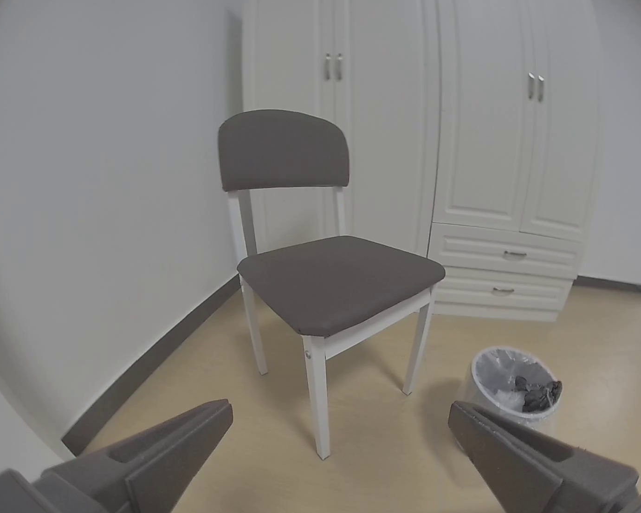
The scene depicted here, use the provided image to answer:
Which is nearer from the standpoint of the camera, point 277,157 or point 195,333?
point 277,157

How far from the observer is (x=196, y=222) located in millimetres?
1046

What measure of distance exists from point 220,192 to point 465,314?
54.27 inches

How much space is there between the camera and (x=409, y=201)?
92.6 centimetres

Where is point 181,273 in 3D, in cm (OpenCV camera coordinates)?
(-59.9, 5.9, 95.7)

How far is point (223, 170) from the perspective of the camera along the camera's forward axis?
1.763ft

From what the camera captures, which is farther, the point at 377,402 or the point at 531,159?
the point at 531,159

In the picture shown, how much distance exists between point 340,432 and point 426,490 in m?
0.273

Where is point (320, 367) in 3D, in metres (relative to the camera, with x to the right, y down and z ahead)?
(-0.001, 0.182, 0.370)

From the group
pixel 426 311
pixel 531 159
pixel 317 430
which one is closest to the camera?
pixel 317 430

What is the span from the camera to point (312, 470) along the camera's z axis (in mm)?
445

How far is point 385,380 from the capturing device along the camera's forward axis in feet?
2.357

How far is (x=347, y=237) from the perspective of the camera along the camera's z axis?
29.04 inches

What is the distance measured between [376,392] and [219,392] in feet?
1.701

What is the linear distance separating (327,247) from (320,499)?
0.621 metres

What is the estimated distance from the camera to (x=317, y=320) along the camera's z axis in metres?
0.331

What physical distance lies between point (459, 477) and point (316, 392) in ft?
1.483

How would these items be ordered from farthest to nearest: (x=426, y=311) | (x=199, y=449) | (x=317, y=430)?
(x=426, y=311), (x=317, y=430), (x=199, y=449)

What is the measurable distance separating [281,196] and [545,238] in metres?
1.184

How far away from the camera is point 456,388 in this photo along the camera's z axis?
64.6 cm

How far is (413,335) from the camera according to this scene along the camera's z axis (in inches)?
36.68

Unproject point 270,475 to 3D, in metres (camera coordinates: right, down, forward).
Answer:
(-0.133, 0.522, 0.434)

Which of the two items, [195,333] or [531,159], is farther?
[195,333]
